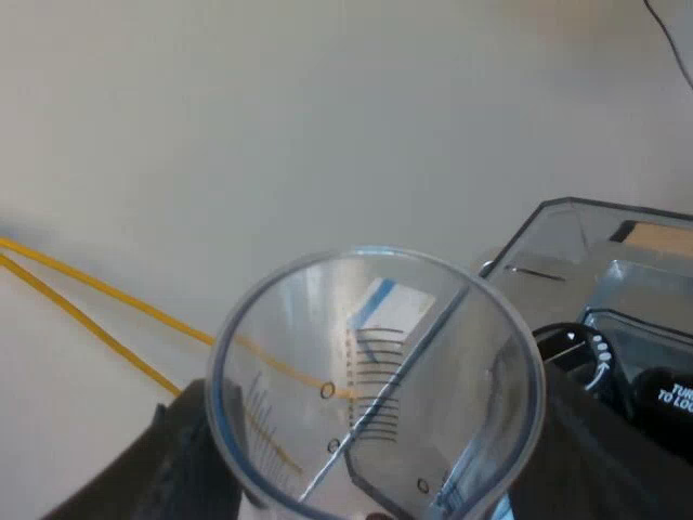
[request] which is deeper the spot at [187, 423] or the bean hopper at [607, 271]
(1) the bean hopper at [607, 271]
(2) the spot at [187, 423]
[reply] (1) the bean hopper at [607, 271]
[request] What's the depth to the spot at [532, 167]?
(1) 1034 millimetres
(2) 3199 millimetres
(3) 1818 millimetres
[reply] (1) 1034 millimetres
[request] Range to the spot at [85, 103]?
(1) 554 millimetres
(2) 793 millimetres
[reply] (2) 793 millimetres
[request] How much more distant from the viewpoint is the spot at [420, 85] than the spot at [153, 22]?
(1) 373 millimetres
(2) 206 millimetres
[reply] (2) 206 millimetres
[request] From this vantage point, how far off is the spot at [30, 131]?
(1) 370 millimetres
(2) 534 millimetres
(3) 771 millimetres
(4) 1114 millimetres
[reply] (3) 771 millimetres
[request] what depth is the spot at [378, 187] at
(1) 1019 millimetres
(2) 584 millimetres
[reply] (1) 1019 millimetres
